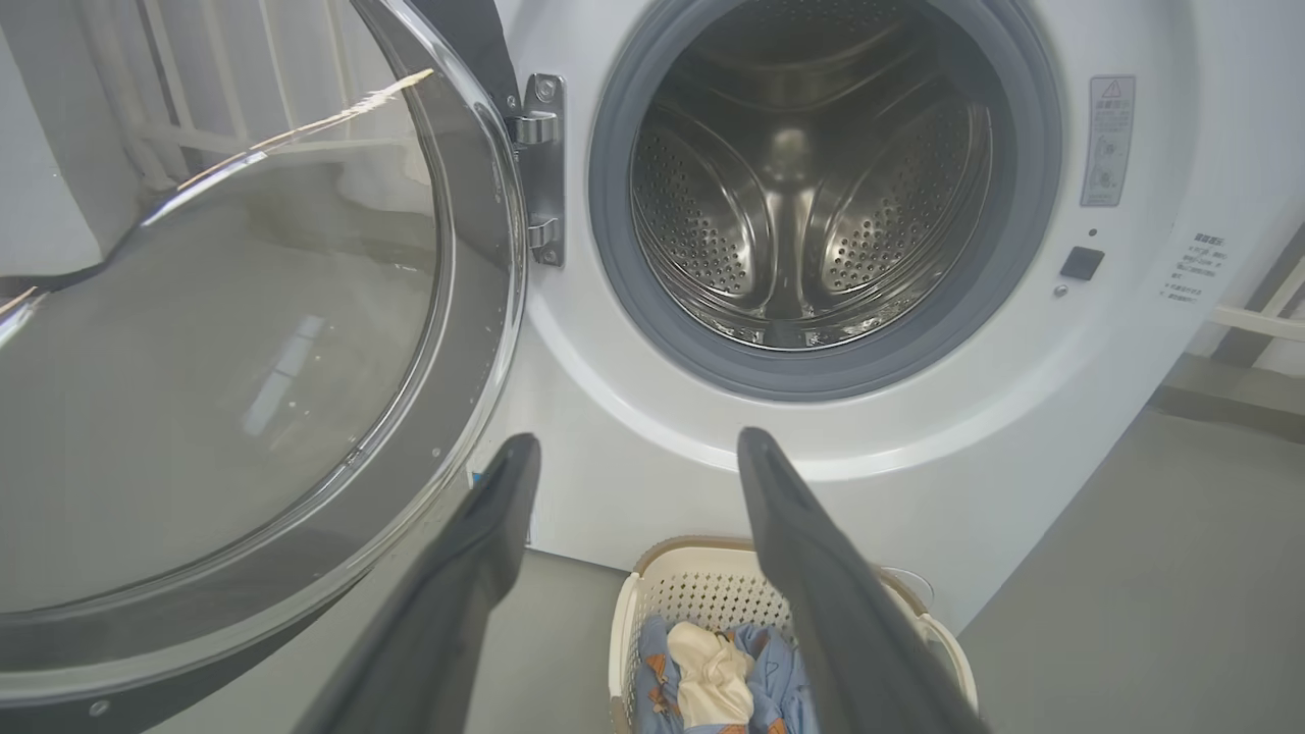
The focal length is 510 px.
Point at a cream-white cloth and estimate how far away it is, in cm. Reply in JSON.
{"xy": [714, 664], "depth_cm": 44.8}
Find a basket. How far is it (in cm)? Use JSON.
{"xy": [699, 584], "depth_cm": 53.4}
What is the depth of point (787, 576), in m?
0.083
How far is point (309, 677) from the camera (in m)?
0.472
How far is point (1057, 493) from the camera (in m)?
0.432
